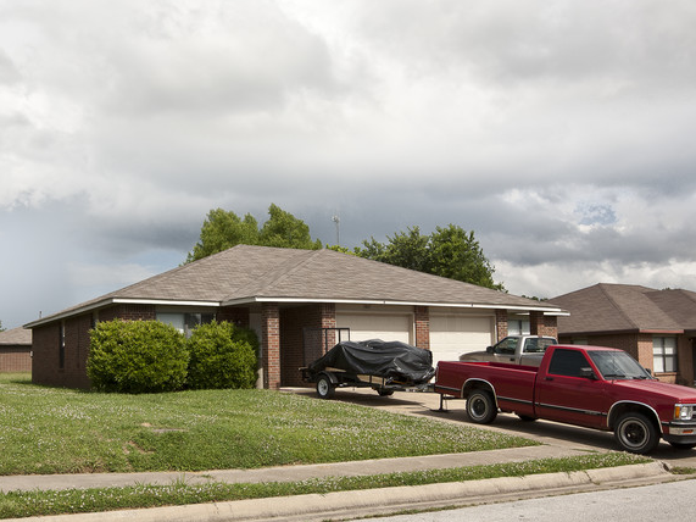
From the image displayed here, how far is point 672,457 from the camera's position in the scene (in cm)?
1258

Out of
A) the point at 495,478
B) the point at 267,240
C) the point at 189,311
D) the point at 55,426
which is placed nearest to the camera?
the point at 495,478

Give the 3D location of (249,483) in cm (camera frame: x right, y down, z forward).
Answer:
(-123, 277, 899)

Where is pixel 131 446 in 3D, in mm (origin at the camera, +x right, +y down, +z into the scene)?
(-3208, 2751, 10730)

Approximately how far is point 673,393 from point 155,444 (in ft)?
28.8

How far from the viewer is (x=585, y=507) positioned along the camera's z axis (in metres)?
8.55

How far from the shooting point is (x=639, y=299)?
3794 centimetres

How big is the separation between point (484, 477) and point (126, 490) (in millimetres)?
4685

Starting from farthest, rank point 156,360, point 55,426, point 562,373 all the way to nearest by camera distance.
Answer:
point 156,360 > point 562,373 > point 55,426

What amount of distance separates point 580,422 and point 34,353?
29519 mm

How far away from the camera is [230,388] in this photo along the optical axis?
2180 centimetres

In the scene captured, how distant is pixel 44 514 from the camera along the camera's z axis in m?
7.41

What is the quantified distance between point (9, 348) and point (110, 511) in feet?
182

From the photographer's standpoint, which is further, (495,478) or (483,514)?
(495,478)

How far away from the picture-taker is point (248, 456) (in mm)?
10617

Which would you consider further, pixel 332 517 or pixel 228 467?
pixel 228 467

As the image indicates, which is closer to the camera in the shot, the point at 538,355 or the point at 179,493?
the point at 179,493

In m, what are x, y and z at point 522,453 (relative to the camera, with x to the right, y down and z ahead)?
(2.91, 3.21, 12.00)

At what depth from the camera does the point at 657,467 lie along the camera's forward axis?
11.3 meters

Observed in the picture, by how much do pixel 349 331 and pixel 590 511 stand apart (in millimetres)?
15524

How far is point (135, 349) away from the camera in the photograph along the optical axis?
2041 cm

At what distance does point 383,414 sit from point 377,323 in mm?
8797

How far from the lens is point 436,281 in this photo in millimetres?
28586
